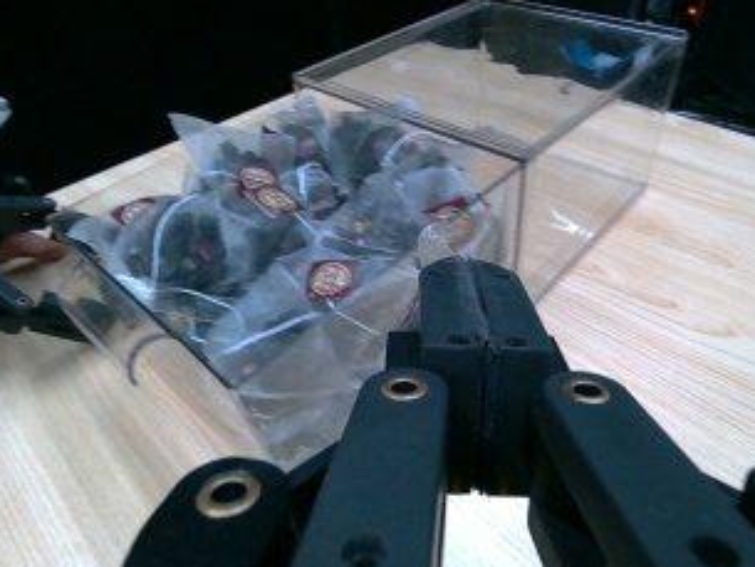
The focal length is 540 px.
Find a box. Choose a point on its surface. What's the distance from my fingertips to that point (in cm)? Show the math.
Where the fingertips would meet: pixel (462, 318), depth ≈ 11.2 cm
Box: pixel (528, 85), depth ≈ 43.2 cm
Forward = object depth - fingertip depth = 43.2 - 11.2 = 32.0 cm
Right of the fingertips ≈ 7.8 cm
Down from the fingertips ≈ -16.8 cm
Distance = √(forward² + right² + down²) = √(32.0² + 7.8² + (-16.8)²) = 37.0 cm
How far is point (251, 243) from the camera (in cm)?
22.5
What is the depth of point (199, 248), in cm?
23.3
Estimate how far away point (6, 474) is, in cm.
26.1
